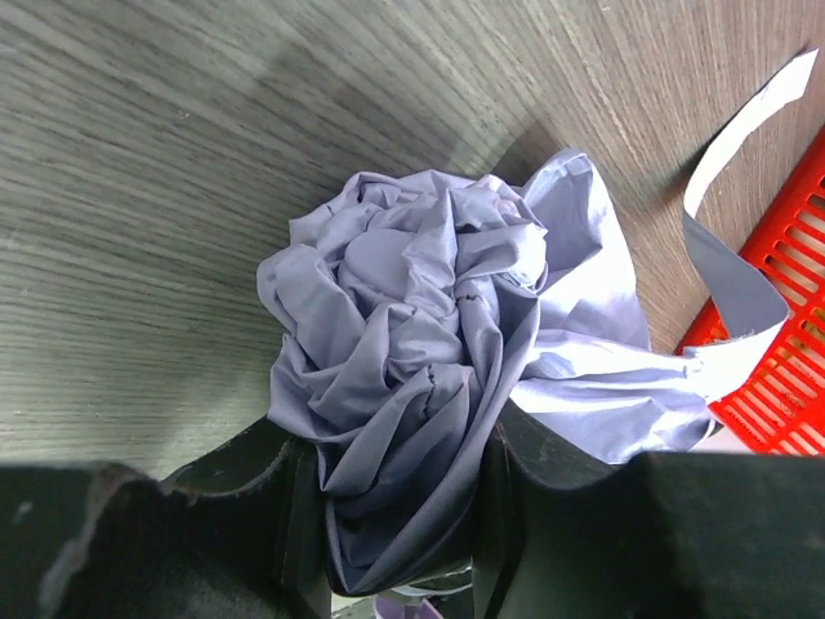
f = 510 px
**Question:** How far to the left or right of where the gripper is pointing is the cloth at (433, 295)?
**Answer:** Right 0.3 inches

